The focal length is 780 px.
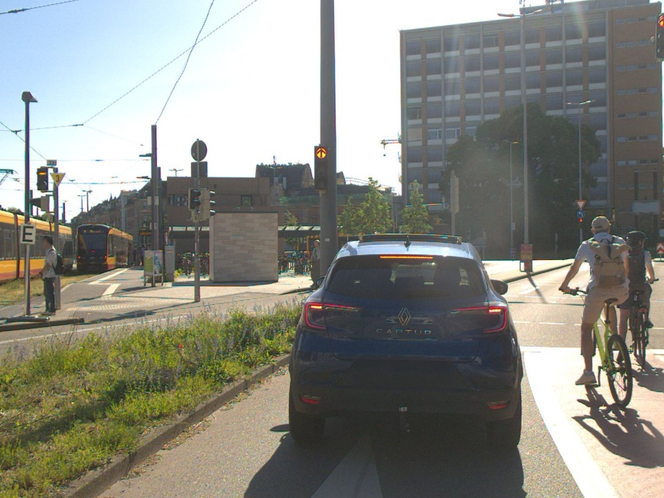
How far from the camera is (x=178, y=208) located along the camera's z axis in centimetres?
6074

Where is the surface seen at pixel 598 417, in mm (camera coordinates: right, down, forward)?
(2448, 1469, 7031)

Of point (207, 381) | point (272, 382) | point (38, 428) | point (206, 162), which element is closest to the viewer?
point (38, 428)

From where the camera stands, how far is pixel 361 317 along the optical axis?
219 inches

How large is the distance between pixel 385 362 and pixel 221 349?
11.6ft

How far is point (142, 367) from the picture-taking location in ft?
24.6

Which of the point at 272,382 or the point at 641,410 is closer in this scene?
the point at 641,410

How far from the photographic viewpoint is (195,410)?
6740mm

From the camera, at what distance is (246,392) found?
7981mm

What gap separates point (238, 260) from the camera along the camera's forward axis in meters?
33.1

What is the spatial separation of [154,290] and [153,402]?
67.4ft

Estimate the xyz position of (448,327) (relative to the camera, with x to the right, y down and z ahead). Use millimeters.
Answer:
(834, 535, 5510)

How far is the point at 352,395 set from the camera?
551 centimetres

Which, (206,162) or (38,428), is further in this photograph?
(206,162)

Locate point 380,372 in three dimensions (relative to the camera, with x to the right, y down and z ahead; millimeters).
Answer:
(348, 844, 5575)

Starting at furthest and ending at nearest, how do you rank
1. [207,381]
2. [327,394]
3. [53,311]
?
[53,311], [207,381], [327,394]

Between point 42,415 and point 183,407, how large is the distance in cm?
111

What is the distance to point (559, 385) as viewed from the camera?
8.59 meters

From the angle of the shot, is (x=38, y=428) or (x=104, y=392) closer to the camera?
(x=38, y=428)

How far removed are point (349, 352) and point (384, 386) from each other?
0.34m

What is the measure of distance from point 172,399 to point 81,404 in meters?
0.75

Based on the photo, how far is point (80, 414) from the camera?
250 inches

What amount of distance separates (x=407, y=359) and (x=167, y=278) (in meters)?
28.3
